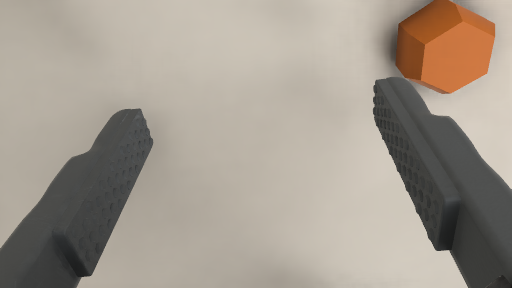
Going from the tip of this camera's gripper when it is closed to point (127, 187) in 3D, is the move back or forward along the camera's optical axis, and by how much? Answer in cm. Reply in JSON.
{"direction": "back", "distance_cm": 1.7}

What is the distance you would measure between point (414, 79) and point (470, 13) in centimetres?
2.9

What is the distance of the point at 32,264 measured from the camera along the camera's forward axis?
0.078 meters

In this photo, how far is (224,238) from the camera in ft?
0.746

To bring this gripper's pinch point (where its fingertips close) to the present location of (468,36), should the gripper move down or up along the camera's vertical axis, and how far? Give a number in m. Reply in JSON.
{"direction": "up", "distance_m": 0.028}

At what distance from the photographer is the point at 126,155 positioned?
0.119 metres

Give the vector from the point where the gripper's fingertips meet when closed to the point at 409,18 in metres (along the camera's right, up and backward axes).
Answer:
(0.061, 0.040, -0.018)

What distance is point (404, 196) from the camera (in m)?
0.205

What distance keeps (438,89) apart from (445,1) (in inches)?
1.30

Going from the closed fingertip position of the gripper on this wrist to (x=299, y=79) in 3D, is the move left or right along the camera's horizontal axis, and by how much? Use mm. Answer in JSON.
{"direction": "right", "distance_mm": 19}

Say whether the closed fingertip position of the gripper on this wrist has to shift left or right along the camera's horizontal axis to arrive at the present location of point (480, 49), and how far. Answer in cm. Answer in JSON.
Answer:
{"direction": "right", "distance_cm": 8.2}

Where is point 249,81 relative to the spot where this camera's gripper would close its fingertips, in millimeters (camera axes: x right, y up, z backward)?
(-3, 17, -37)

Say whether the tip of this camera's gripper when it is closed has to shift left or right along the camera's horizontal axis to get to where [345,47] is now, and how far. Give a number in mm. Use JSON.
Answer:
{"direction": "right", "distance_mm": 38}

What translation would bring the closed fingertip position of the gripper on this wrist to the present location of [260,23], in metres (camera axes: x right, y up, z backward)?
(0.001, 0.039, -0.023)

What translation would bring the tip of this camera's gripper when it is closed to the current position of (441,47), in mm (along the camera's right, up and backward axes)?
(67, 24, -3)

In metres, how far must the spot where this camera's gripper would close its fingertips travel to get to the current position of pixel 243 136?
0.054

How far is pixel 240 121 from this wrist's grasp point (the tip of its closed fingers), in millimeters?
49

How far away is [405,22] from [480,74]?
1.37 inches

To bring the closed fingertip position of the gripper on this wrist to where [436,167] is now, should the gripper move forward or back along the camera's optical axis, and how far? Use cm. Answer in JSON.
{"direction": "back", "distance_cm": 5.0}

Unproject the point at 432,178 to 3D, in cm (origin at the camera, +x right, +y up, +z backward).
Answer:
(3.8, -0.7, -8.1)
